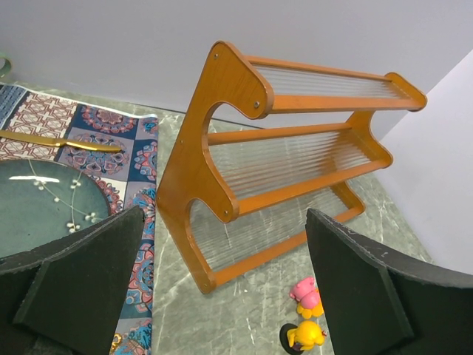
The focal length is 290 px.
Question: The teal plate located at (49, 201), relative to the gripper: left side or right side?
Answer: Left

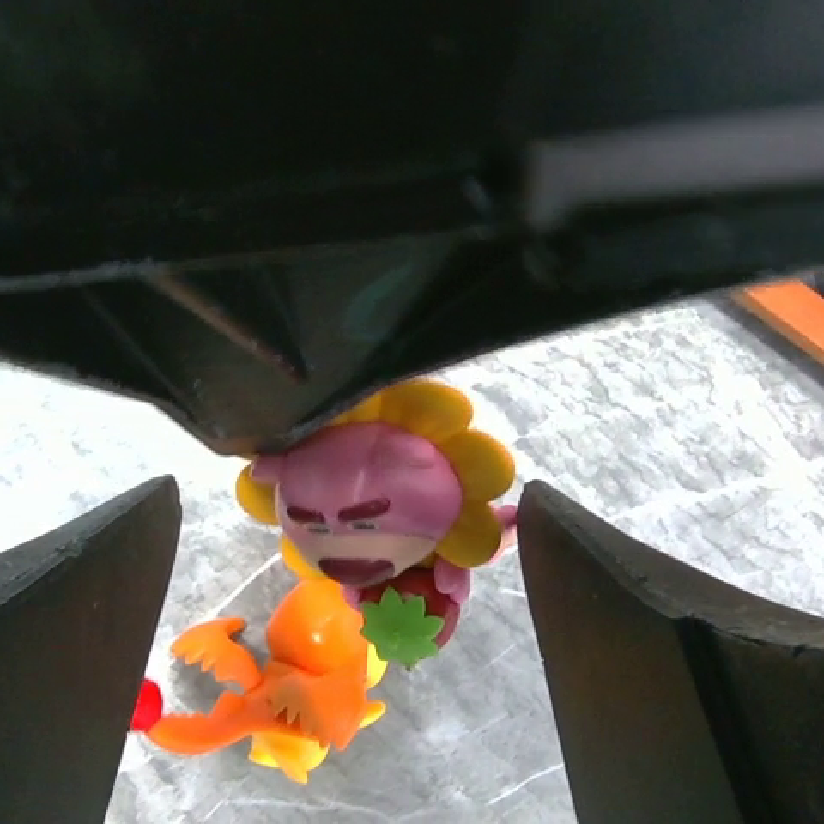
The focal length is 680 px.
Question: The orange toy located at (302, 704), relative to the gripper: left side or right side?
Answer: Left

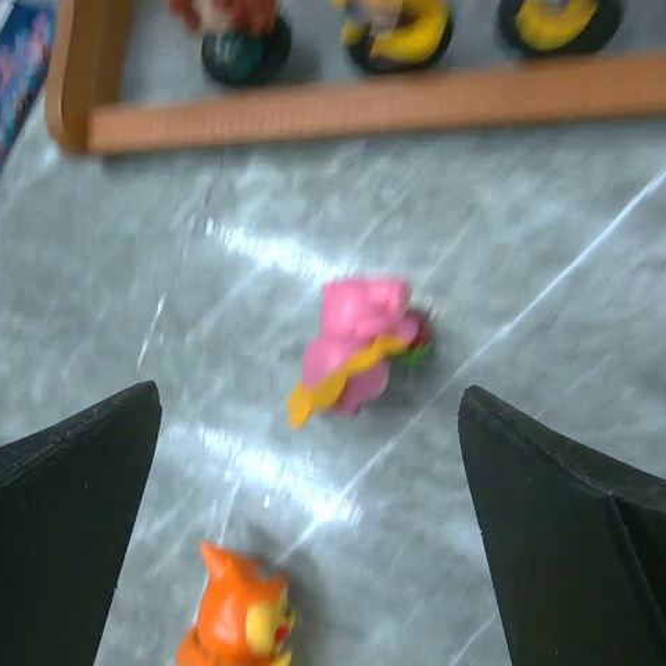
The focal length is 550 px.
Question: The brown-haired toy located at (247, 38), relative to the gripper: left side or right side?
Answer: Left

